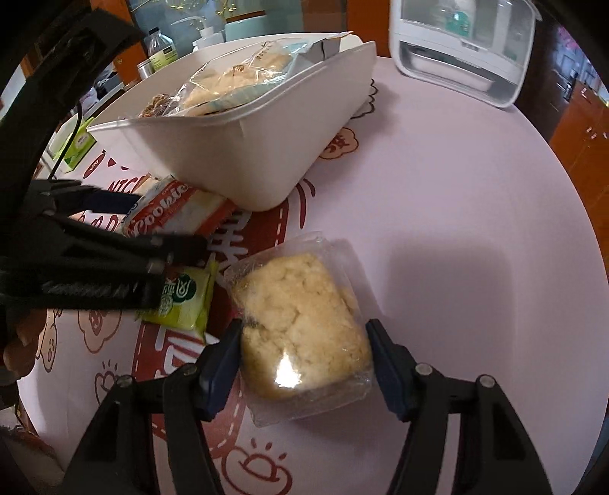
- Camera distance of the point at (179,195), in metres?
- About 0.146 m.
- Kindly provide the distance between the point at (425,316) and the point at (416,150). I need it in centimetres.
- About 15.8 cm.
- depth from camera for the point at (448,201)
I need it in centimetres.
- About 15.7 cm.
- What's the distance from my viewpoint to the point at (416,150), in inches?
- About 7.3 in.
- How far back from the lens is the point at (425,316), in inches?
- About 4.8 in.
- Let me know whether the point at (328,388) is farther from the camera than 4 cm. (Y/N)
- Y.
